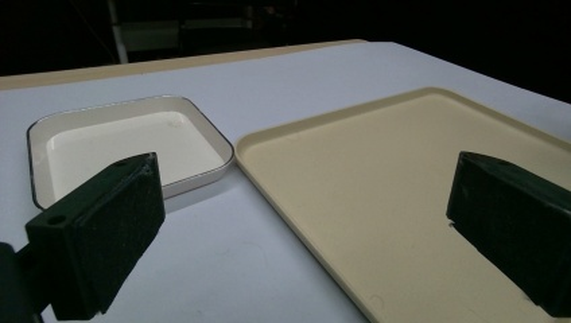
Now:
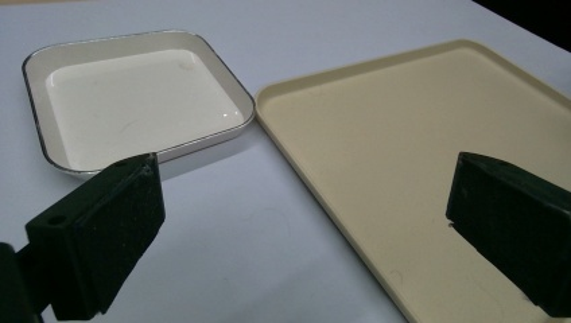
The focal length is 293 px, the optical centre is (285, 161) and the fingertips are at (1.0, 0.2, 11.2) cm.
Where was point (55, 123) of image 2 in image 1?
[50, 179]
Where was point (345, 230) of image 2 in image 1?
[322, 259]
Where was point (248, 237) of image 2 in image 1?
[224, 270]
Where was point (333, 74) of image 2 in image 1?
[309, 122]
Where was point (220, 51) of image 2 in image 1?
[204, 110]
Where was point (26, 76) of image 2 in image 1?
[29, 140]
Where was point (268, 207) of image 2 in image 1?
[245, 242]
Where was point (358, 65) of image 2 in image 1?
[333, 113]
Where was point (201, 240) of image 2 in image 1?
[177, 274]
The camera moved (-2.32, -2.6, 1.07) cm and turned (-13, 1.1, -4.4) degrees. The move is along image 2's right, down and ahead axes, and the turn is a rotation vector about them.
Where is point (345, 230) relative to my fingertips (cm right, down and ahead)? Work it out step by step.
Match in image 1: (322, 259)
Lens distortion: small
Without the rotation = (322, 259) rotated by (13, -1.1, 4.4) degrees = (310, 191)
Parallax in y = 191 - 230 = -39 px
Pixels from centre = 191 - 161 = 30 px
Depth = (focal length · move down - pixels from centre · move ahead) / parallax = (293 · (-2.6) - 30 · 1.07) / (-39) = (-761.8 - 32.1) / (-39) = -793.9 / (-39) = 20.4 cm
Right of the camera = (x - centre x) · depth / focal length = (345 - 285) · 20.4 / 293 = 4.2 cm
Down from the camera = (y - centre y) · depth / focal length = (230 - 161) · 20.4 / 293 = 4.8 cm
From the fingertips = (right, down, depth) - fingertips = (4.2, 4.8, 20.4) - (1.0, 0.2, 11.2) = (3.2, 4.6, 9.2) cm
If I closed now, would that point be between the fingertips? no
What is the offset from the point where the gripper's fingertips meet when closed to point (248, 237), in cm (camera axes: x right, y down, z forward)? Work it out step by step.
Match in image 1: (224, 270)
Lens distortion: small
Without the rotation = (224, 270) rotated by (13, -1.1, 4.4) degrees = (216, 195)
Parallax in y = 195 - 237 = -42 px
Pixels from centre = 195 - 161 = 34 px
Depth = (focal length · move down - pixels from centre · move ahead) / parallax = (293 · (-2.6) - 34 · 1.07) / (-42) = (-761.8 - 36.38) / (-42) = -798.18 / (-42) = 19.0 cm
Right of the camera = (x - centre x) · depth / focal length = (248 - 285) · 19.0 / 293 = -2.4 cm
Down from the camera = (y - centre y) · depth / focal length = (237 - 161) · 19.0 / 293 = 4.9 cm
From the fingertips = (right, down, depth) - fingertips = (-2.4, 4.9, 19.0) - (1.0, 0.2, 11.2) = (-3.4, 4.7, 7.8) cm
If I closed now, would that point be between the fingertips? no
